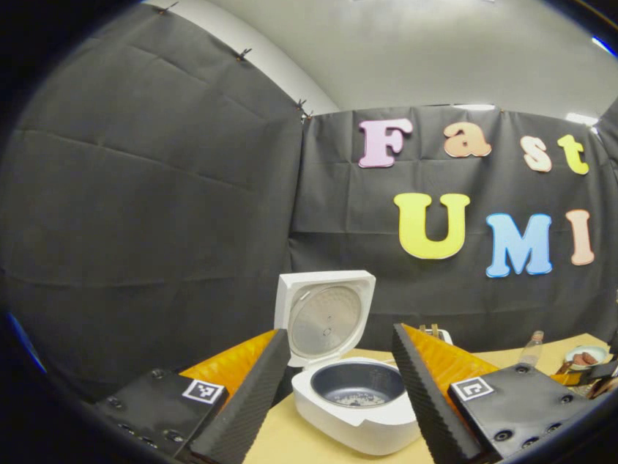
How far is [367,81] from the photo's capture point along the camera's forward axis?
2290 millimetres

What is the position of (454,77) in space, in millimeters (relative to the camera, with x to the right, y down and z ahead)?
(1545, -2000, 1684)

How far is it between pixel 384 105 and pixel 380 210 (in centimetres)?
256.8

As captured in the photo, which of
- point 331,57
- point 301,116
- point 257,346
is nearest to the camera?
point 257,346

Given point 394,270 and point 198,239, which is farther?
point 394,270

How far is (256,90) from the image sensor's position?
1014 mm

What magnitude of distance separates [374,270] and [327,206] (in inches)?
17.05

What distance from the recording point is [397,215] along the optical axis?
3.325ft

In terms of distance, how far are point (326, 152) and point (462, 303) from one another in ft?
3.735

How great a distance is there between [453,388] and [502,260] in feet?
3.382

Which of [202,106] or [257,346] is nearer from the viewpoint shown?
[257,346]

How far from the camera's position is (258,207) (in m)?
1.044

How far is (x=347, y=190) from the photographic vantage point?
115.7cm

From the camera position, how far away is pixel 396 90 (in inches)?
90.30

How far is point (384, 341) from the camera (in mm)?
908

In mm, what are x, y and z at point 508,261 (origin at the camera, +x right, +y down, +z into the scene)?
(845, 152, 725)

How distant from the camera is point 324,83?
2502 mm

